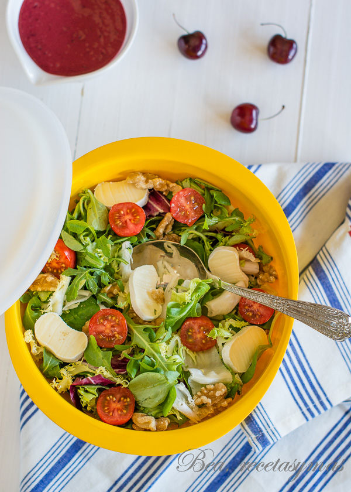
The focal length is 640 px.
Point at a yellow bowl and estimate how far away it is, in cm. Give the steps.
Pixel: (272, 240)
Opposite edges: (120, 451), (216, 151)
Size in pixels = √((216 - 120)² + (451 - 151)²) = 315 px
Real size ≈ 24.0 cm
Depth = focal length × real size / size in pixels = 640 × 24.0 / 315 = 48.8 cm
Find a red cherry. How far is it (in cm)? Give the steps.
Pixel: (248, 117)
Opposite edges: (230, 120), (283, 109)
Size in pixels = √((283 - 230)² + (120 - 109)²) = 54 px
Real size ≈ 4.8 cm
Depth = focal length × real size / size in pixels = 640 × 4.8 / 54 = 56.9 cm
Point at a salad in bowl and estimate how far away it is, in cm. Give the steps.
Pixel: (149, 305)
Opposite edges: (109, 423), (195, 177)
Size in pixels = √((195 - 109)² + (423 - 177)²) = 261 px
Real size ≈ 20.2 cm
Depth = focal length × real size / size in pixels = 640 × 20.2 / 261 = 49.5 cm
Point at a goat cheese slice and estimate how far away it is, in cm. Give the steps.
Pixel: (60, 338)
Opposite edges: (37, 320), (82, 355)
Size in pixels = √((82 - 37)² + (355 - 320)²) = 57 px
Real size ≈ 4.4 cm
Depth = focal length × real size / size in pixels = 640 × 4.4 / 57 = 49.4 cm
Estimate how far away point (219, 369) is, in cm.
49.8
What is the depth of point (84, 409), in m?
0.489
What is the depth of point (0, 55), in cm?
59.8
